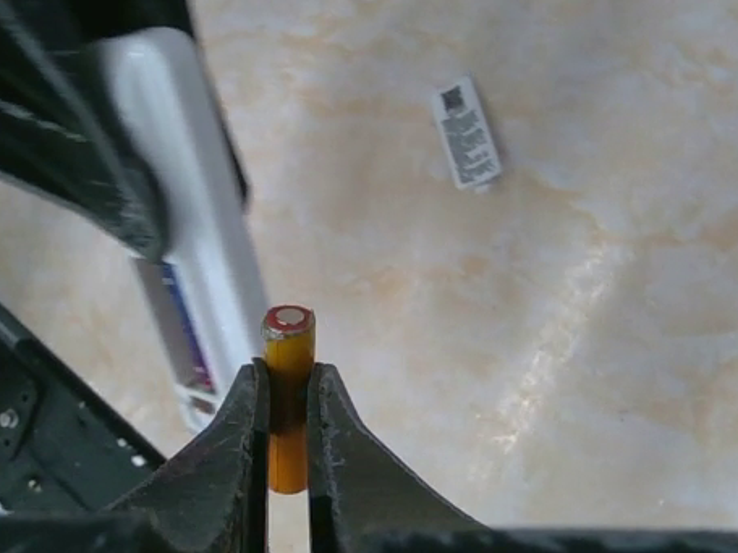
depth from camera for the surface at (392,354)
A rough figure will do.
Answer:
38 cm
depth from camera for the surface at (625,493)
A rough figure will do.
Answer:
33 cm
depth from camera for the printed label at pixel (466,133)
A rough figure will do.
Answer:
36 cm
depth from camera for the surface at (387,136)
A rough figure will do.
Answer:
38 cm
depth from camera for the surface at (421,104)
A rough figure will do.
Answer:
37 cm
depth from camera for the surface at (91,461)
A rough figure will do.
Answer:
47 cm
